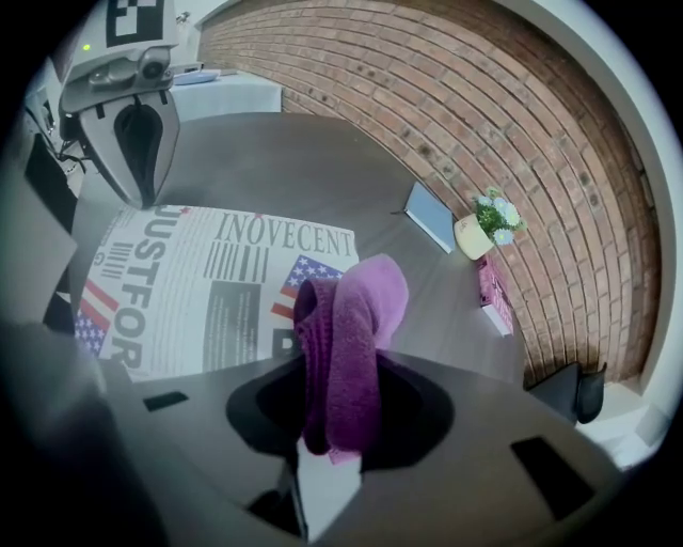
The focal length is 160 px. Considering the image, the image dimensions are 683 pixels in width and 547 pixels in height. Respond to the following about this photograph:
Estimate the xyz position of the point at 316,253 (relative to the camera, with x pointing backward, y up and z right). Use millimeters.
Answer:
(-144, 16, -21)

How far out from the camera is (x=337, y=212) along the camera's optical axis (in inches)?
9.13

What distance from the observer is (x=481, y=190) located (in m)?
0.37

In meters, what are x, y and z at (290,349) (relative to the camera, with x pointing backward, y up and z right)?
(-0.103, -0.054, -0.034)

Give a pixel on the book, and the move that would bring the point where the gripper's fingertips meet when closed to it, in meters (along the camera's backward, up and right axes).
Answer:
[203,290], offset (0.013, 0.040, -0.089)

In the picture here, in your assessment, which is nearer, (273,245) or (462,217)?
(273,245)

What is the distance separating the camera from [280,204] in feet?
0.64

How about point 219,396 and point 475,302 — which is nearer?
point 219,396

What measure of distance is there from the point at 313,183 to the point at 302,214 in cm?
7.7

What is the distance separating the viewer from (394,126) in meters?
0.43

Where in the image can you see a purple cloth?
(352,343)

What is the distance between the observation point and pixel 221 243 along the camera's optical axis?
11.2 centimetres

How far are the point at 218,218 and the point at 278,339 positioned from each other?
11.4cm

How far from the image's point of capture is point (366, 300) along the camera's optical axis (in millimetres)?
92

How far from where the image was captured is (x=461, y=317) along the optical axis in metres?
0.25

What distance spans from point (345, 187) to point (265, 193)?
0.14m

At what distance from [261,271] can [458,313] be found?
32.1 centimetres

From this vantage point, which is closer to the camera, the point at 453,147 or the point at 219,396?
the point at 219,396

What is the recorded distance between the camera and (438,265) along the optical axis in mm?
287
